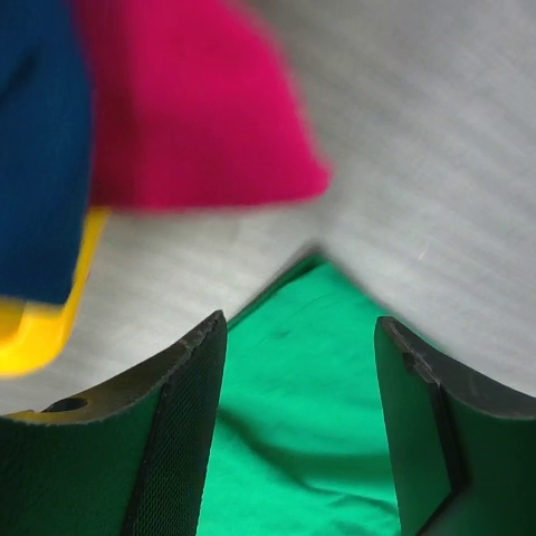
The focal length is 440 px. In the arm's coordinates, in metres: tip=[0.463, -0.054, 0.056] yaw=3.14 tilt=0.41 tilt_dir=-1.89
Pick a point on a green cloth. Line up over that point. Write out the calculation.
Green cloth: pixel (298, 466)
Spot straight below the gripper: (291, 267)
Gap right in the picture ≈ 0.001 m
Gap up in the picture ≈ -0.130 m
Picture right, in the arm's axes = (cos(yaw), sin(yaw)) = (cos(3.14), sin(3.14)) = (-1.000, 0.002)
Picture up, in the arm's axes = (-sin(yaw), cos(yaw)) = (-0.002, -1.000)
Move = gap right · picture right + gap up · picture up = 0.001 · (-1.000, 0.002) + (-0.130) · (-0.002, -1.000) = (-0.001, 0.130) m
Goal = tip + move = (0.463, -0.054) + (-0.001, 0.130) = (0.462, 0.076) m
Length of the move = √((-0.001)² + 0.130²) = 0.130 m
Lined up before moving (within 0.02 m)? 0.130 ≥ 0.02, so no
